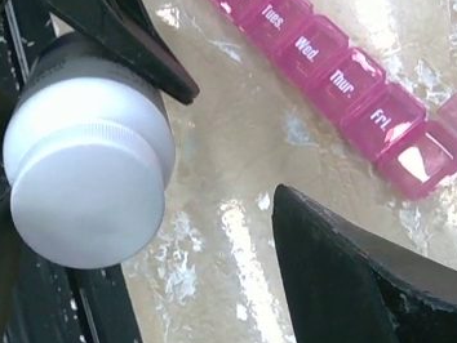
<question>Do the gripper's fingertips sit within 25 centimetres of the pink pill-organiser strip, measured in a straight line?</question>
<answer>Yes.</answer>
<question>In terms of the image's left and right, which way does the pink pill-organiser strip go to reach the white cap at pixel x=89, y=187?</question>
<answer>Left.</answer>
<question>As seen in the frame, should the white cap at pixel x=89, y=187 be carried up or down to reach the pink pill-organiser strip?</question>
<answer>Up.</answer>
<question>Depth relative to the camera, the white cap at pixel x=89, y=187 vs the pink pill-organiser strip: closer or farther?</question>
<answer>Closer.</answer>
